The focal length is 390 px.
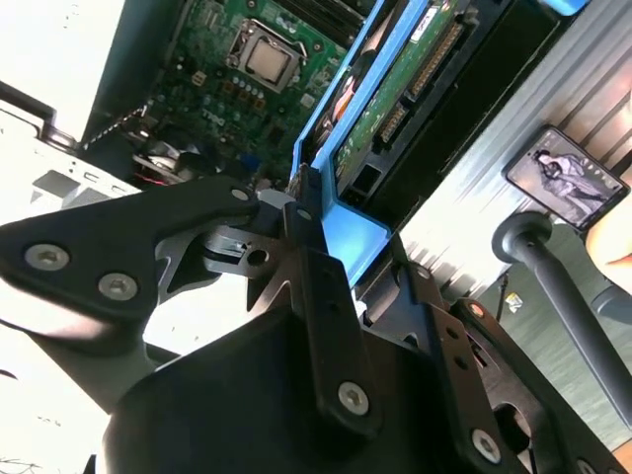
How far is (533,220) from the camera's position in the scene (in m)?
0.517

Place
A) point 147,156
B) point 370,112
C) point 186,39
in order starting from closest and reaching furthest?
point 370,112, point 147,156, point 186,39

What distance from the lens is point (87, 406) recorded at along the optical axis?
60 mm

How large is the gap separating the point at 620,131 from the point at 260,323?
557 millimetres

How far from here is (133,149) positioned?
1.160 ft

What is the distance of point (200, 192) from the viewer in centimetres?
10.1

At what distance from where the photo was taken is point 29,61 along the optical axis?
0.891 ft

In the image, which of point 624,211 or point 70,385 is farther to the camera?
point 624,211

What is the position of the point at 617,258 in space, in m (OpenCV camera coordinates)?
(0.468, 0.036, 0.597)

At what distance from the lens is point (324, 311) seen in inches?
3.11

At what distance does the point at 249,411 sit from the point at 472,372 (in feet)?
0.163

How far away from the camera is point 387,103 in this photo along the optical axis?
0.126m

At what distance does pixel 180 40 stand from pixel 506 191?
0.422 metres

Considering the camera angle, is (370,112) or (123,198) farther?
(370,112)

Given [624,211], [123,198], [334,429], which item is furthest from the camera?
[624,211]

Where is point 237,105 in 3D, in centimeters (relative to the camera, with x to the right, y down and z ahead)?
(-8.4, -14.2, 42.6)

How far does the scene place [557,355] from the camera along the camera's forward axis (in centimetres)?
194.3

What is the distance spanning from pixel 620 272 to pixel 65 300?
76.2 centimetres

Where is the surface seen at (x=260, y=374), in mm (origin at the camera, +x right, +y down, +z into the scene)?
(-9, 24, 68)

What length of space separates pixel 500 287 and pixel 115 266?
576 mm

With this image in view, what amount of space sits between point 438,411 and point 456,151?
0.076 m

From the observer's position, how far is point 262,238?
105 mm

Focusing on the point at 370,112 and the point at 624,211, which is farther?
the point at 624,211
